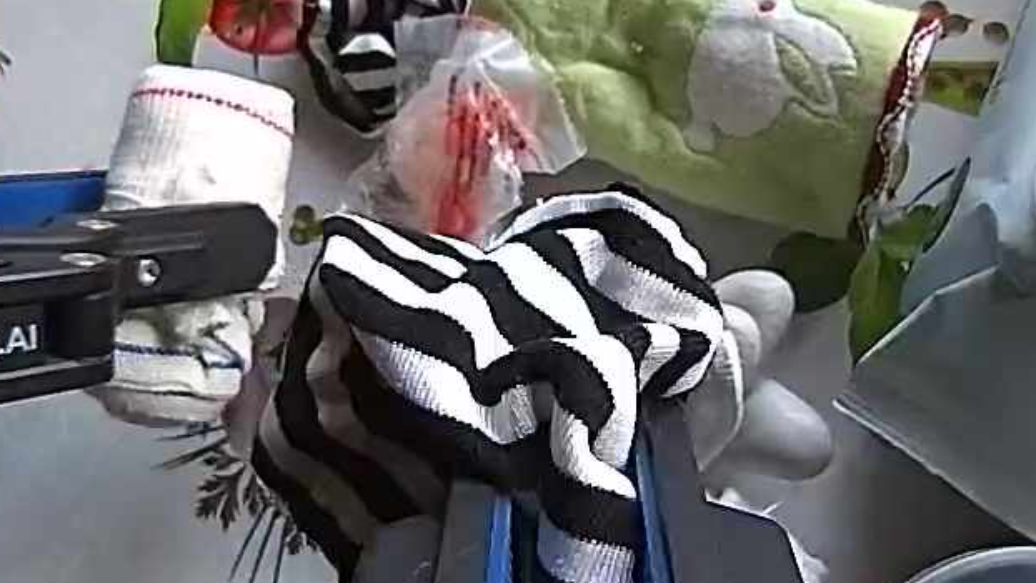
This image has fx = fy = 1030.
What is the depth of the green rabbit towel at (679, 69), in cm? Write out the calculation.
True size ≈ 10.6 cm
Opposite edges: (474, 6), (900, 137)
Size in pixels = √((900 − 474)² + (137 − 6)²) = 446 px
Depth = focal length × true size / size in pixels = 1030 × 10.6 / 446 = 24.5 cm
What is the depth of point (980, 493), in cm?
19.8
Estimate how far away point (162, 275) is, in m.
0.180
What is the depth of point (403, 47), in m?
0.270
